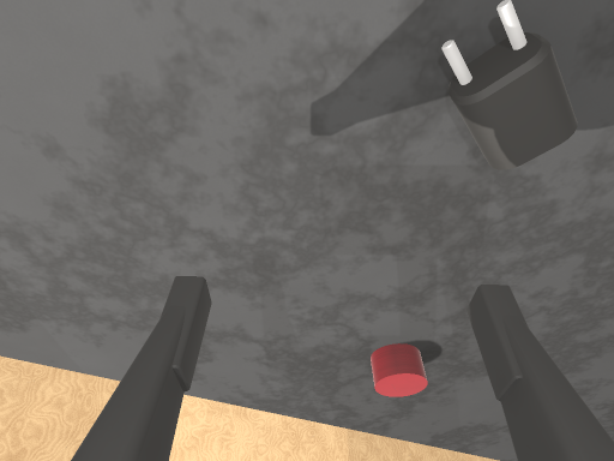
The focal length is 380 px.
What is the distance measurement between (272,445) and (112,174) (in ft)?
1.202

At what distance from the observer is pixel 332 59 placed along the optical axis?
144mm

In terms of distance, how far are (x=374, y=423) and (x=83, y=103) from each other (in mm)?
380

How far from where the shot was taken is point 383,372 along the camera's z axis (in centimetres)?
27.6

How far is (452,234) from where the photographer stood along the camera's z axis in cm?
20.8

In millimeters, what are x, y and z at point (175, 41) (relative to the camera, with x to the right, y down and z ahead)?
(-48, -69, 139)

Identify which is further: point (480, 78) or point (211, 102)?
point (211, 102)

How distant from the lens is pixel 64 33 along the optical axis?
0.447ft

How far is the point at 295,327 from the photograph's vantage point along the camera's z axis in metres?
0.268

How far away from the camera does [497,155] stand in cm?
14.7

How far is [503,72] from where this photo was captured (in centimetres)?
12.8

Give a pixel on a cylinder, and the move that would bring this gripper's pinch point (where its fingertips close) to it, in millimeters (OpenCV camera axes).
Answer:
(398, 370), offset (54, 79, 148)

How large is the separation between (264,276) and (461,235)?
0.115 m

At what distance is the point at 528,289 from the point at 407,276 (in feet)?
0.267

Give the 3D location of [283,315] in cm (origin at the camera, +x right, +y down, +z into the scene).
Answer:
(-1.6, 5.7, 25.8)

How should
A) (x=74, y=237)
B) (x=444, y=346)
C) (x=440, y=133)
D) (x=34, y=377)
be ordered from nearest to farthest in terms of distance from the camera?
(x=440, y=133)
(x=74, y=237)
(x=444, y=346)
(x=34, y=377)

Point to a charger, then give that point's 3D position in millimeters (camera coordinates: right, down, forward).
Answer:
[512, 96], at (69, -45, 129)

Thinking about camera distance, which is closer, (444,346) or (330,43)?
(330,43)

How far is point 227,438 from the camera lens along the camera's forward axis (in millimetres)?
405
